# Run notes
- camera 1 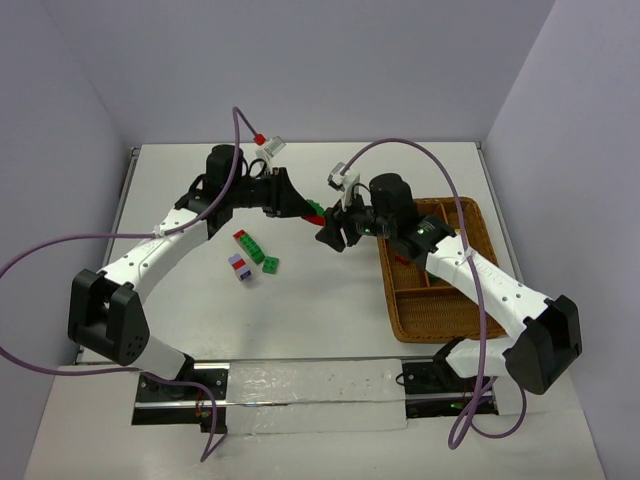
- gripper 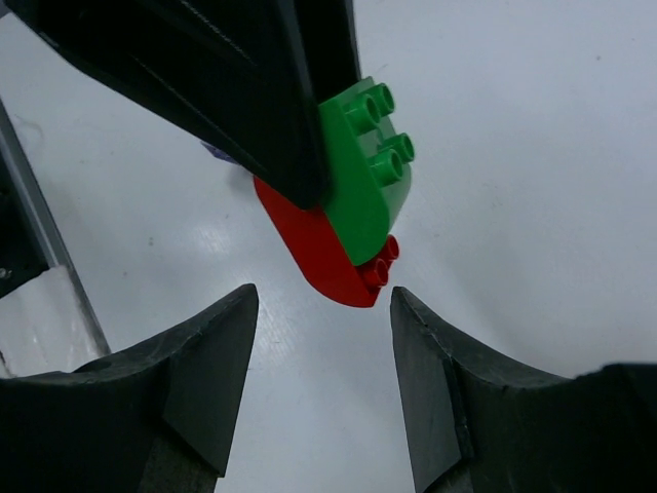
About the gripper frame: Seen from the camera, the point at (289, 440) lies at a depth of 34.2 cm.
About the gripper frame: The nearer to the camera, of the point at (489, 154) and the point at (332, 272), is the point at (332, 272).
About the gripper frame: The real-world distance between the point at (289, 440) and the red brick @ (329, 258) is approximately 27.3 cm.
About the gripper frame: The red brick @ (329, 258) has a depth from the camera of 12.6 cm.
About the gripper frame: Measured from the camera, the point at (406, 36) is 41.5 cm away.
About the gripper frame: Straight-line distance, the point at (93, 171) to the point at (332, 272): 41.6 cm.
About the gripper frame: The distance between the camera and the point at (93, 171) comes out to 43.8 cm.
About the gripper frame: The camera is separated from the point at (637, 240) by 33.5 cm.
